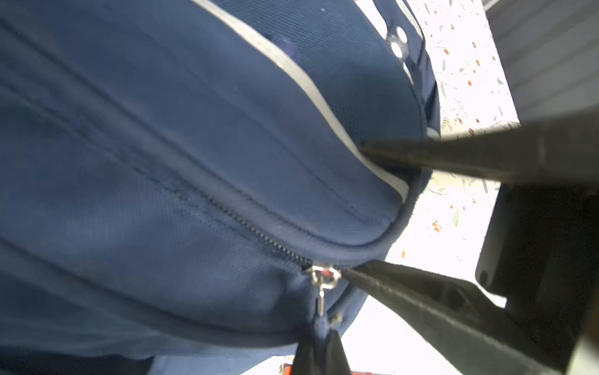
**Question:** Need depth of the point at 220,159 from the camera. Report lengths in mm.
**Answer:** 73

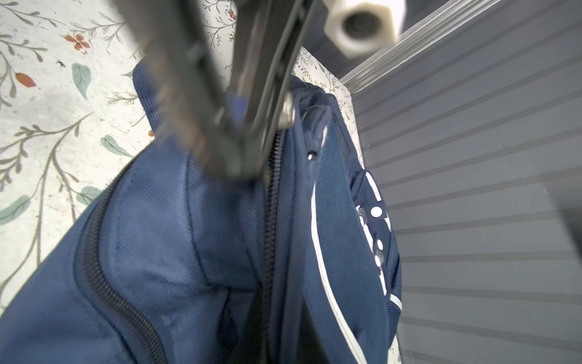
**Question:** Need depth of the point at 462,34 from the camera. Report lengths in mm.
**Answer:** 474

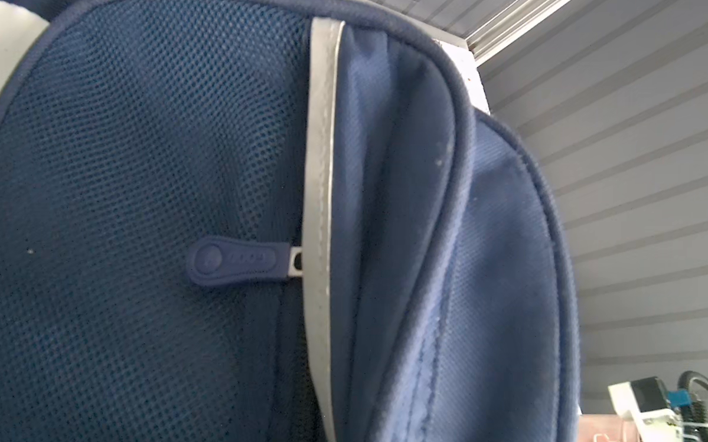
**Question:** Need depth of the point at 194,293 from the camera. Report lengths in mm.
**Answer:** 104

